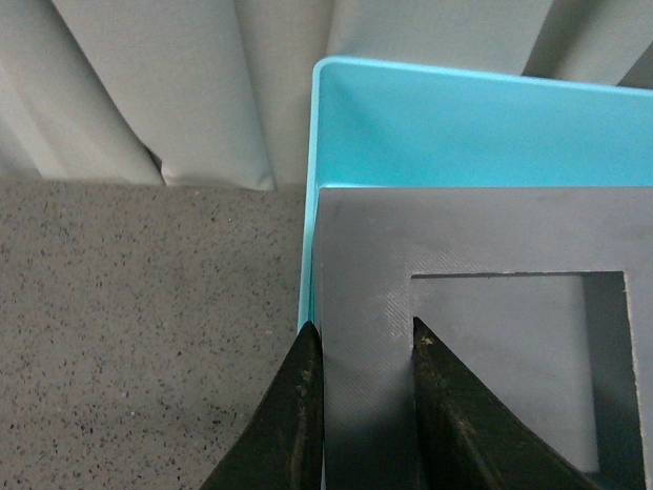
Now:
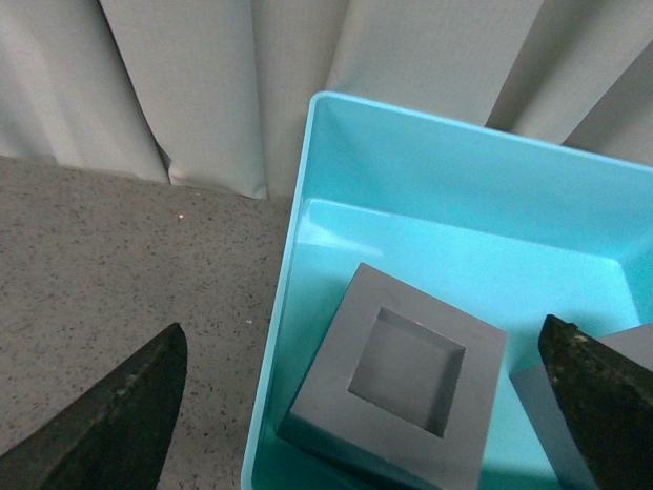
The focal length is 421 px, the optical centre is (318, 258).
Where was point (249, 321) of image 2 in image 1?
[269, 331]
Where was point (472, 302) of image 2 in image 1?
hidden
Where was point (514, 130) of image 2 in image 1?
[557, 76]
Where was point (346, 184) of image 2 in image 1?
[362, 163]
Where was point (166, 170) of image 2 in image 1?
[159, 171]
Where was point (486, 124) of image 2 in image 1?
[521, 72]
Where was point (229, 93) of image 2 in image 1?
[214, 72]
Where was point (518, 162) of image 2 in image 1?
[564, 113]
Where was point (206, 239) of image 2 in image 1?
[212, 243]
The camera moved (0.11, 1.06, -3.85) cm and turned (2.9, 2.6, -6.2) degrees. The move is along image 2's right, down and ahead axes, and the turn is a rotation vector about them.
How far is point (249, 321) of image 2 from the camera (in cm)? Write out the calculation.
Match in image 1: (269, 331)
Lens distortion: small
Without the rotation = (269, 331) rotated by (-2.9, -2.6, 6.2) degrees = (240, 347)
Shift in y = 347 − 321 = 26 px
Pixels from centre = 347 − 258 = 89 px
Depth = (focal length × move down − pixels from centre × move ahead) ÷ shift = (421 × 1.06 − 89 × (-3.85)) ÷ 26 = (446.26 − (-342.65)) ÷ 26 = 788.91 ÷ 26 = 30.3 cm
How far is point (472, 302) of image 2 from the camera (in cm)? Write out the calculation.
Match in image 1: hidden, so can't triangulate
Depth ≈ 33.6 cm
